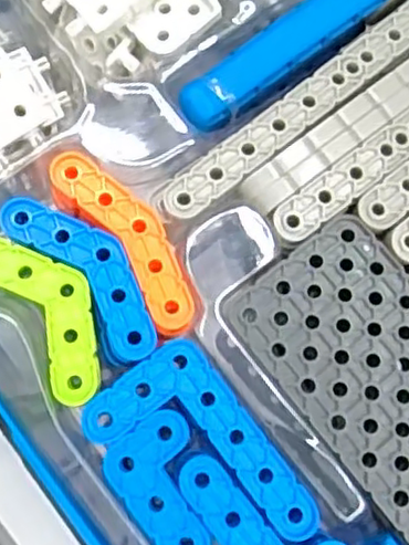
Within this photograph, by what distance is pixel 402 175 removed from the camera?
222mm

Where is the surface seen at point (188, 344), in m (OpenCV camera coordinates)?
(-0.004, 0.020, 0.208)

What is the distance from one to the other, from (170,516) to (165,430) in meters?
0.022

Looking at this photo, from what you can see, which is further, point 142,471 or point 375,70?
point 375,70

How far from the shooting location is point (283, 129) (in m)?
0.222

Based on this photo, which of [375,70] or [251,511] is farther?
[375,70]

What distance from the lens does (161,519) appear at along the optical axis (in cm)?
19.8

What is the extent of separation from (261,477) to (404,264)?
0.239 feet

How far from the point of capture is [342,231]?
0.217m

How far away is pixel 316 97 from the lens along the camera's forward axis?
0.224 m

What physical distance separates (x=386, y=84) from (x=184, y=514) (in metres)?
0.139

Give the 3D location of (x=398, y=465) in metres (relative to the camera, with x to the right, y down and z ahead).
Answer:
(0.053, 0.052, 0.204)

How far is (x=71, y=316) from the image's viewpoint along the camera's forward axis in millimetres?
205

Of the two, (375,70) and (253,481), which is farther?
(375,70)

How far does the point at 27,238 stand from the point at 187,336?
0.175 ft

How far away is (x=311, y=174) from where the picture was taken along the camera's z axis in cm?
22.0

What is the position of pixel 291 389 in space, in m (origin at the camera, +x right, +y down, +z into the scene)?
(0.024, 0.032, 0.207)

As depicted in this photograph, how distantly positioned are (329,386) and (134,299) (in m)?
0.060

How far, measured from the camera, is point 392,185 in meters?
0.221

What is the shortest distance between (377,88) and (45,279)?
0.116 meters

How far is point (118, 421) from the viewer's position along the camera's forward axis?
20.2 cm
